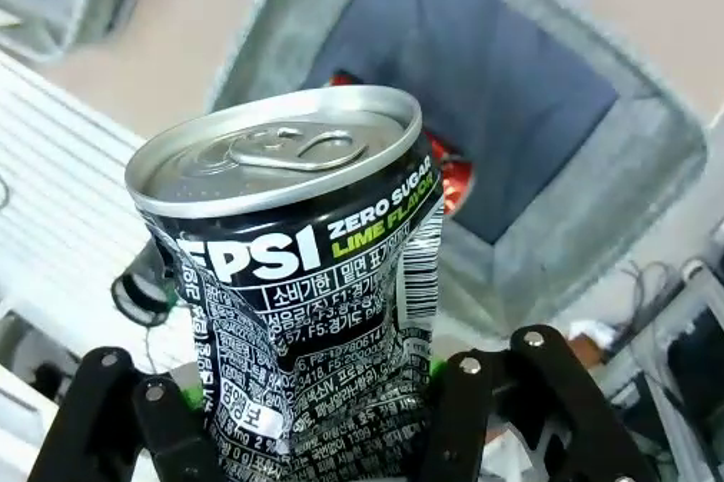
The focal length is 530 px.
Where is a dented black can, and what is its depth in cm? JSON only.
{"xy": [296, 279], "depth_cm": 9.8}
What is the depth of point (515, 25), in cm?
33.7
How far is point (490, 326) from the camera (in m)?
0.373
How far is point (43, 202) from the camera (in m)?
0.678
